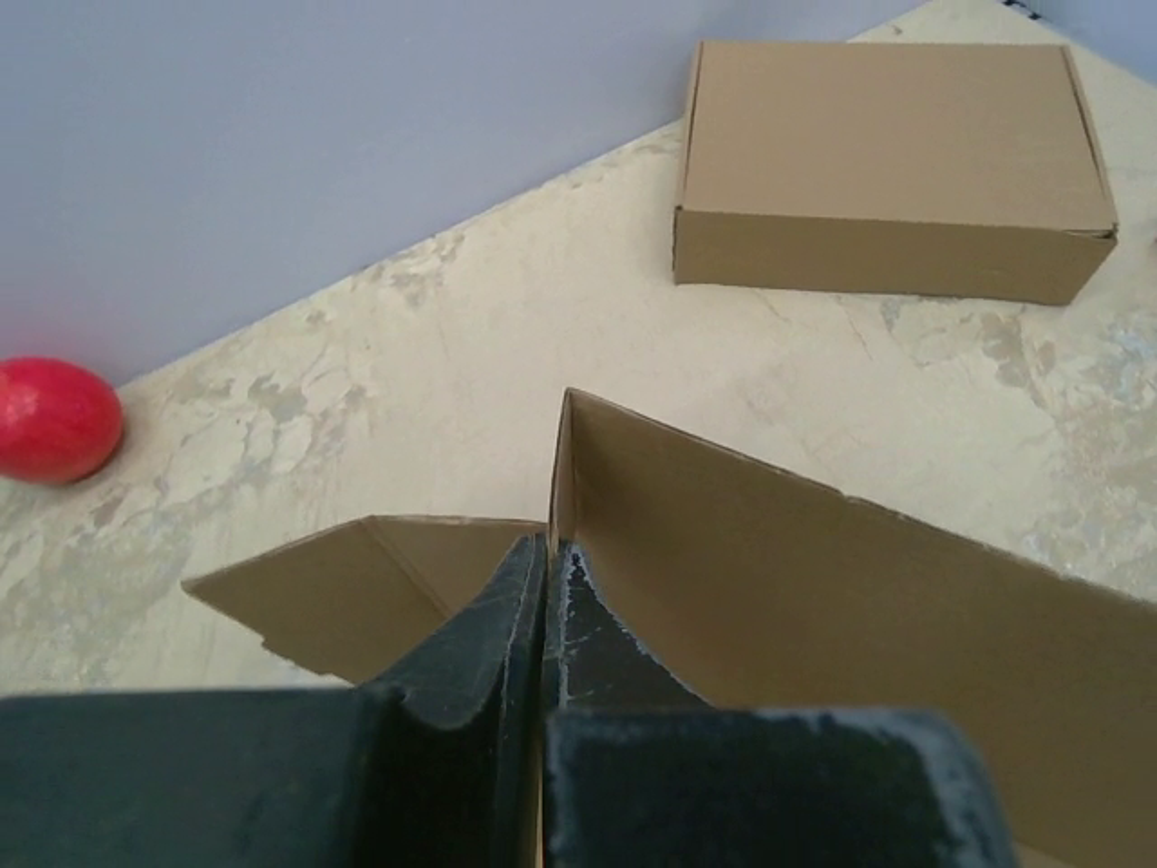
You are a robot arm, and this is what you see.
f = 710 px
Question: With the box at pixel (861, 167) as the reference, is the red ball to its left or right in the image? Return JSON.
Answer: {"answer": "left"}

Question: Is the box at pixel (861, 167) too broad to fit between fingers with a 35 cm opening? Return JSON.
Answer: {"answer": false}

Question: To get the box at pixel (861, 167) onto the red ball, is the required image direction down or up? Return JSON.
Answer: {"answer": "down"}

